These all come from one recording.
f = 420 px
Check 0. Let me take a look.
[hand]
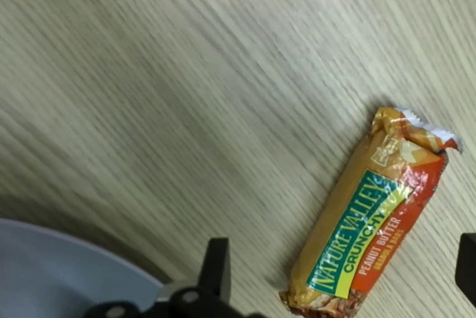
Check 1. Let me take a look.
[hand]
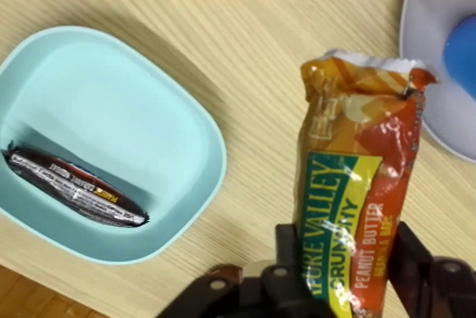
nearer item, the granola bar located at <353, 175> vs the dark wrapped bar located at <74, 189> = granola bar
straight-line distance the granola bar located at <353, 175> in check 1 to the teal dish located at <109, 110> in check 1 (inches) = 11
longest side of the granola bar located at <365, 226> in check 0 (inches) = 5
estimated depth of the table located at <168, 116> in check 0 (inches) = 8
